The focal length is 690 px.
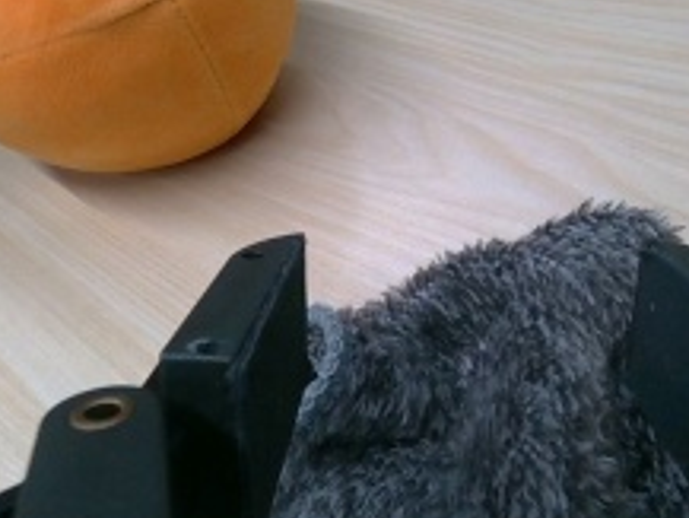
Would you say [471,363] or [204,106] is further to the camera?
[204,106]

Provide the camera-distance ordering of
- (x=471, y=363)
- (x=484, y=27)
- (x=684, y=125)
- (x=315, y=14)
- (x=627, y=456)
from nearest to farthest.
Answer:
(x=627, y=456) → (x=471, y=363) → (x=684, y=125) → (x=484, y=27) → (x=315, y=14)

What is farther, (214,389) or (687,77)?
(687,77)

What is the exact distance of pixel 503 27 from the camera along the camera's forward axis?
26.1 cm

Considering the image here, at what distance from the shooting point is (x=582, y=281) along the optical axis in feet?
0.378

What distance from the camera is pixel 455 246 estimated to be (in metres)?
0.198

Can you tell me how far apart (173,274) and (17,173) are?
103 mm

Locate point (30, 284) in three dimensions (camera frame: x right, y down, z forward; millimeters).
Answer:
(-103, 8, 237)

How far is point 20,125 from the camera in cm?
21.4

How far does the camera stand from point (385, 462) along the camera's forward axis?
0.109 metres

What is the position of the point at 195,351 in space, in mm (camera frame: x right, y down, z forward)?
(-15, 9, 72)

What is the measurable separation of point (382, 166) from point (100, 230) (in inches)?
3.97

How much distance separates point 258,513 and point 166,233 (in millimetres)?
171

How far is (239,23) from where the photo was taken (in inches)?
8.30

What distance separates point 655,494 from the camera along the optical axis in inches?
3.54

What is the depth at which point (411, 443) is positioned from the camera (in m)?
0.111

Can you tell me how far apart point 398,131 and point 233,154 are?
0.202 ft

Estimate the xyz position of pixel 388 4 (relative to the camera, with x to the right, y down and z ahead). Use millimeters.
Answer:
(20, -110, 294)

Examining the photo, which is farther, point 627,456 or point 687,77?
point 687,77

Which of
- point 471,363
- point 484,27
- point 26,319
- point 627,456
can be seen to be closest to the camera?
point 627,456

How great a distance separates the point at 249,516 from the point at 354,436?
4.3cm

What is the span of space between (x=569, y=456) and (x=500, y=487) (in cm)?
1.0

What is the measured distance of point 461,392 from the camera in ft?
0.363
